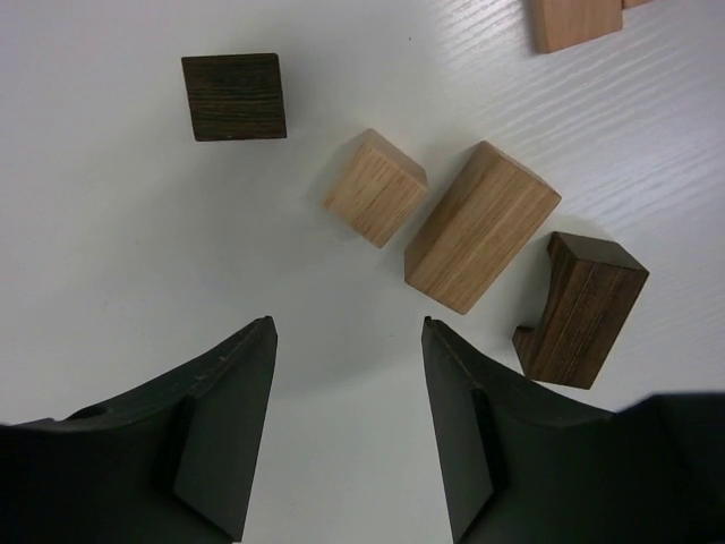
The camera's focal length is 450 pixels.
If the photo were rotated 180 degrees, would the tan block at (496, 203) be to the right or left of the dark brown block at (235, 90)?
Left.
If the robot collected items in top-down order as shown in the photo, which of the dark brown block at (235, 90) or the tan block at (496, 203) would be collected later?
The tan block.
